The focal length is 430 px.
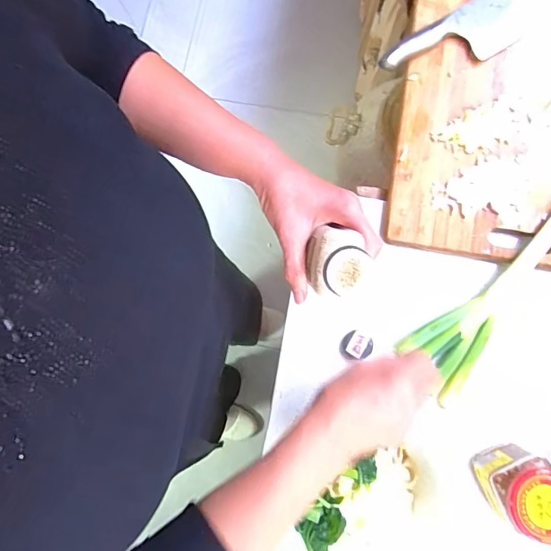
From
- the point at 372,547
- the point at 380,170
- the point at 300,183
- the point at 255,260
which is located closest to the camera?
the point at 300,183

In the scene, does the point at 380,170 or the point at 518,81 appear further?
the point at 380,170

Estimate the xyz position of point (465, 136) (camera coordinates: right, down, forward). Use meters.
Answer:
(0.269, -0.196, 0.584)

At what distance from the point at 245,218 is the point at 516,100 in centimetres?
92.6

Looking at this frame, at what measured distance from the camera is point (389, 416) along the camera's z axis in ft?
1.224

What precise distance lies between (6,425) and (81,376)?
0.117ft

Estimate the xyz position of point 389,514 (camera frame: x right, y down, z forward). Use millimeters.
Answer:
(131, 268, 498)

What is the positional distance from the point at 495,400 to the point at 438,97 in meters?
0.426

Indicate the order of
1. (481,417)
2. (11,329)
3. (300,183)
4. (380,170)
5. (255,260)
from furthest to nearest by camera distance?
1. (255,260)
2. (380,170)
3. (481,417)
4. (300,183)
5. (11,329)

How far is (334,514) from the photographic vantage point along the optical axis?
1.647ft

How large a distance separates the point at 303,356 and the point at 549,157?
44.0 centimetres

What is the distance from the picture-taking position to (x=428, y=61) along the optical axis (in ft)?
1.987

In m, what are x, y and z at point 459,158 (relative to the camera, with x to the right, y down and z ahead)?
(0.260, -0.165, 0.584)

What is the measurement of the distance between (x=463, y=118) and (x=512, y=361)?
0.343m

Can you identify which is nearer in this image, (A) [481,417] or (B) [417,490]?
(B) [417,490]

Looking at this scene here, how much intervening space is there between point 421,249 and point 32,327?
1.629ft

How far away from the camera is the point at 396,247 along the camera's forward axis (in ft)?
1.920

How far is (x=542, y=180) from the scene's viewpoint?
1.865ft

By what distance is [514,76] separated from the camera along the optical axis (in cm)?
59.7

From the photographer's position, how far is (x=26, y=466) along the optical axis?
0.193 meters

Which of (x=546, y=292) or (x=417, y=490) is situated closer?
(x=417, y=490)

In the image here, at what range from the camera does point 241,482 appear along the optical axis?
0.359 meters

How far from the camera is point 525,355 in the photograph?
59.4 cm
